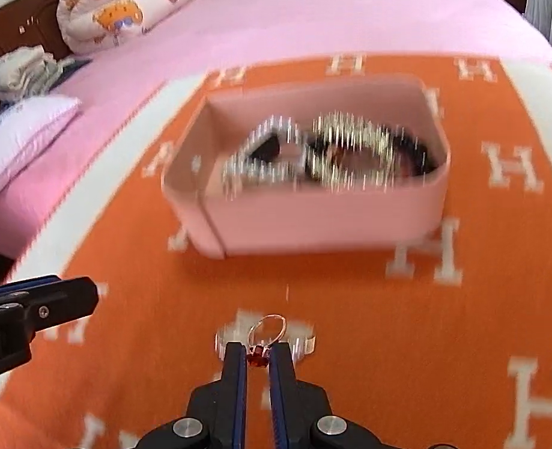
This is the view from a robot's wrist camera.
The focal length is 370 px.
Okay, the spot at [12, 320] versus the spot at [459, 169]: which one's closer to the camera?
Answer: spot at [12, 320]
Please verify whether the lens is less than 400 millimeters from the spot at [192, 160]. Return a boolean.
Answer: True
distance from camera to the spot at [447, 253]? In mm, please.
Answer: 194
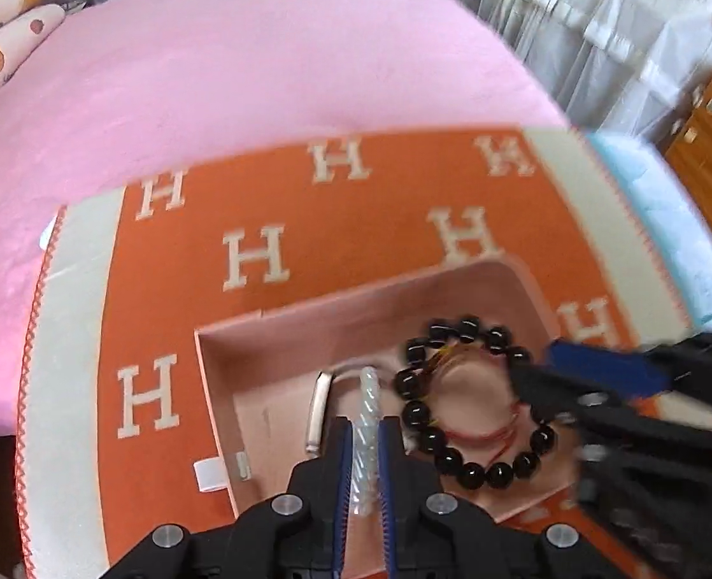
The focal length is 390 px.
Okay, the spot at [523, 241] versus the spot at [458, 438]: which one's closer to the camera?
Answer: spot at [458, 438]
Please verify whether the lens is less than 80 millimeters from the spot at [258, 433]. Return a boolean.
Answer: False
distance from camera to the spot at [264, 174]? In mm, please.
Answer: 299
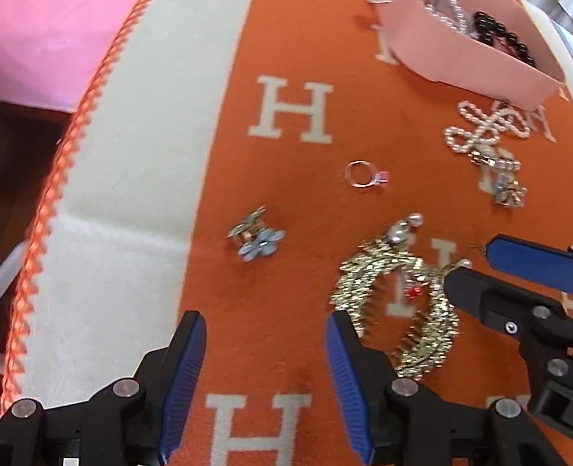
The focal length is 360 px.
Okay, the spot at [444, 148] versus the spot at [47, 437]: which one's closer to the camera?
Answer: spot at [47, 437]
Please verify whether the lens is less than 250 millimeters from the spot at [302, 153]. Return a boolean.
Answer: True
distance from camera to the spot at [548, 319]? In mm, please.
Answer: 103
